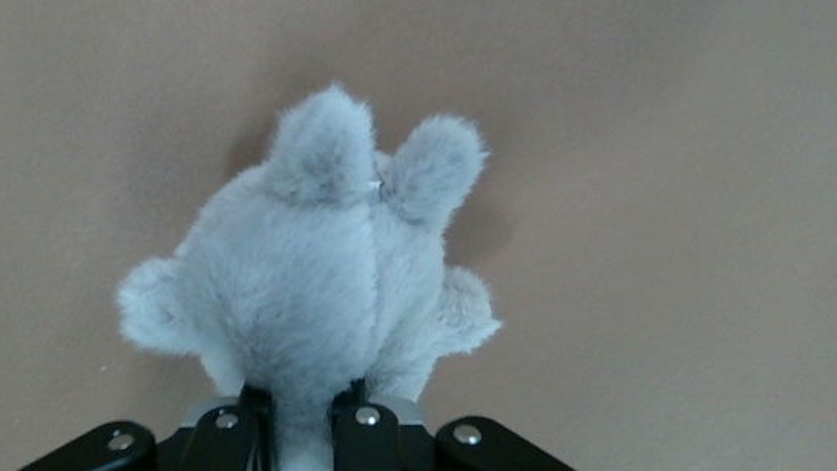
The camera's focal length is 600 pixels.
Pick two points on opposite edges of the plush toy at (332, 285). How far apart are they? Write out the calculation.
Actual span ≈ 8.1 cm
Edge pixels: (229, 394), (477, 135)
Apparent span = sqrt((477 - 229)^2 + (394 - 135)^2) = 359 px
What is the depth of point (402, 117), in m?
0.198
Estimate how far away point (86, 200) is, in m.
0.203
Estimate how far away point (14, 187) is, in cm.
20.1
